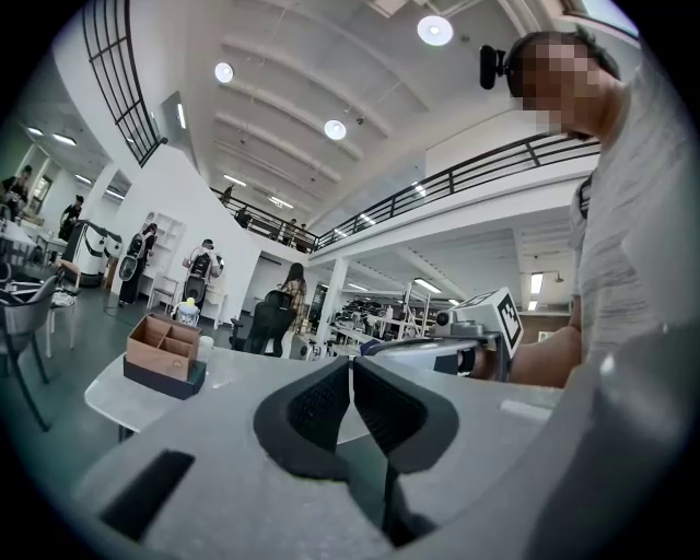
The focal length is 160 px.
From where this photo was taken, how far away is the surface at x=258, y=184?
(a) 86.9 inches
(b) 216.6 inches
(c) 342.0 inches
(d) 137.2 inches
(b) 216.6 inches

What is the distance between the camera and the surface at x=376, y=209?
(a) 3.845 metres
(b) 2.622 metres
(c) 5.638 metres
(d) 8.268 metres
(a) 3.845 metres

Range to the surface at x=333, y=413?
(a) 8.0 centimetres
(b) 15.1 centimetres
(a) 8.0 centimetres

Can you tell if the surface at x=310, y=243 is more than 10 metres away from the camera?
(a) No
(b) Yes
(a) No

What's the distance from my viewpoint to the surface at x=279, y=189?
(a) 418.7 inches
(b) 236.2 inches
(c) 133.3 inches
(b) 236.2 inches

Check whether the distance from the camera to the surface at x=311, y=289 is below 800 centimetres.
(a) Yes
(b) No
(a) Yes

